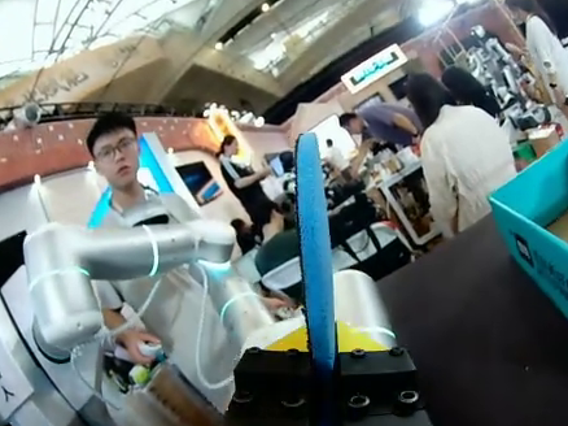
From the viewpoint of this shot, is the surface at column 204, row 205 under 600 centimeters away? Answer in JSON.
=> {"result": true}
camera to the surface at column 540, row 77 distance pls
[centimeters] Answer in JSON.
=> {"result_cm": 258.3}
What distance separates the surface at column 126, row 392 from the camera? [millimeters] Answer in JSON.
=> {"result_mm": 1577}
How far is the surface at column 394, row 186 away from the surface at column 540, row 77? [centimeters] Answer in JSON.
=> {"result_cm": 374.3}
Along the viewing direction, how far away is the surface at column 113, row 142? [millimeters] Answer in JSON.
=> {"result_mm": 728}
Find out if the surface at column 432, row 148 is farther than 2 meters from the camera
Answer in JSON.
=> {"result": false}
